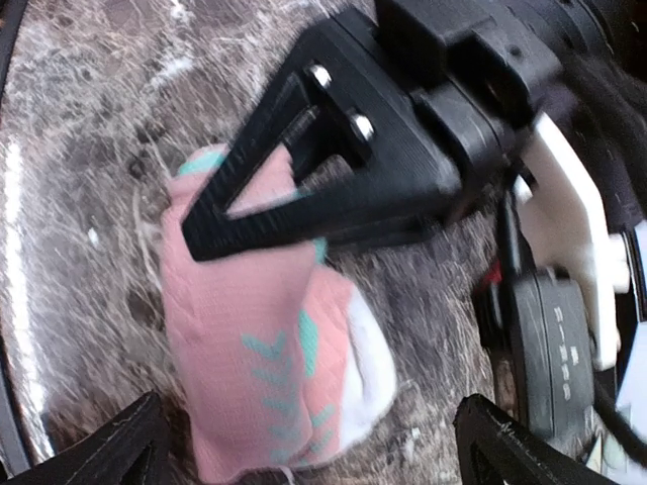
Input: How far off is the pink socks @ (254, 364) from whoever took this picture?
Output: Approx. 90 millimetres
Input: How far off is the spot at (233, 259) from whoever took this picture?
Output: Approx. 95 millimetres
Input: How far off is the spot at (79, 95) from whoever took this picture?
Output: Approx. 115 millimetres
